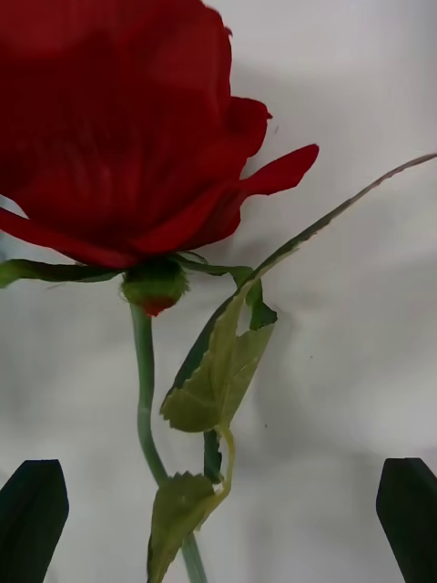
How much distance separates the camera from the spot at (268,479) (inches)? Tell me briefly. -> The depth of the spot at (268,479) is 5.1 inches.
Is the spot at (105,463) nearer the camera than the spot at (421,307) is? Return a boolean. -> false
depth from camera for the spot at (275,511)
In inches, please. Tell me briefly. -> The spot at (275,511) sits 5.1 inches from the camera.
